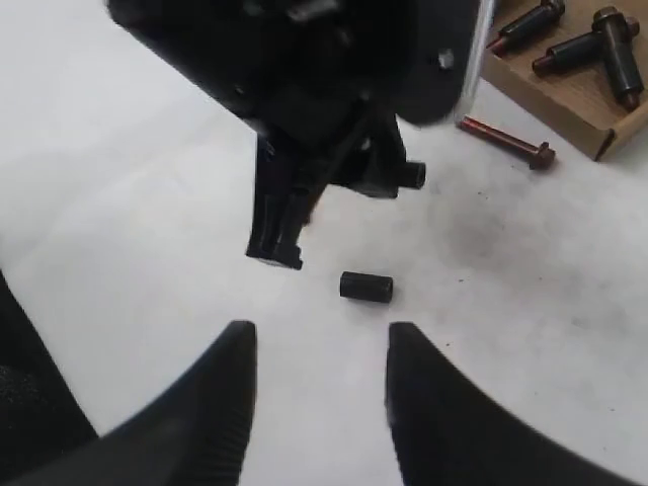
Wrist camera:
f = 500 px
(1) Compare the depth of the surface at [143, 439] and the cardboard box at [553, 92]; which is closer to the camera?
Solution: The surface at [143, 439]
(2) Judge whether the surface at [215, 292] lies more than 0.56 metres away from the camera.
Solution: No
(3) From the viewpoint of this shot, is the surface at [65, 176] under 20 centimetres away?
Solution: No
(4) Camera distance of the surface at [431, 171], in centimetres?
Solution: 36.4 centimetres
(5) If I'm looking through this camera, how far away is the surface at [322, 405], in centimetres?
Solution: 31.9 centimetres
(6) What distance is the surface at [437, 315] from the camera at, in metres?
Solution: 0.324 metres
